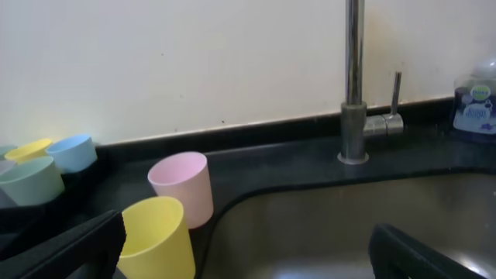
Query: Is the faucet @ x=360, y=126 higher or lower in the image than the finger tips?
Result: higher
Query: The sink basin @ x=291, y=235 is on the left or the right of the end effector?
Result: right
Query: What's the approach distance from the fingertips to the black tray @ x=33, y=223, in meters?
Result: 0.174 meters
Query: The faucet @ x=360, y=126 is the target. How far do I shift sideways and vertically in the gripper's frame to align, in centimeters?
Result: 16.1 centimeters right and 7.9 centimeters down
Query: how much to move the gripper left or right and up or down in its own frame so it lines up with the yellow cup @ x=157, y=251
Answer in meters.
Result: 0.076 meters left and 0.104 meters down
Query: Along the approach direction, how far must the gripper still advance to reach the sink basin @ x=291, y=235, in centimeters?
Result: 21.3 centimeters
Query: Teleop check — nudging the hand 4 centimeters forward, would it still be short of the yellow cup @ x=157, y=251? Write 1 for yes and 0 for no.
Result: 1
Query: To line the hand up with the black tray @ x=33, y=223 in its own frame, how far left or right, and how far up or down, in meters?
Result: 0.294 meters left and 0.184 meters down
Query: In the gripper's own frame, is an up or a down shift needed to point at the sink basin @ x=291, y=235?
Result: down
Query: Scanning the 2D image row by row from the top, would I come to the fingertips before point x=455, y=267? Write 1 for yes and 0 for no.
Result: 1
